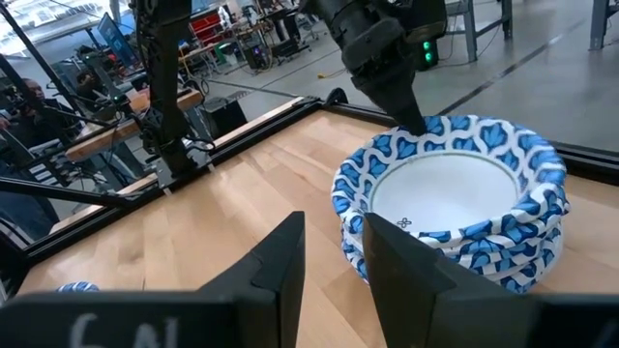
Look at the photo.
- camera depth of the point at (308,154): 61.9 centimetres.
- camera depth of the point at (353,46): 27.8 centimetres.
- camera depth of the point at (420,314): 6.3 centimetres.
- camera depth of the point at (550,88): 209.1 centimetres.
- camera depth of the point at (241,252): 43.4 centimetres.
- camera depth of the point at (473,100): 232.3 centimetres.
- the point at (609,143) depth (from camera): 149.9 centimetres.
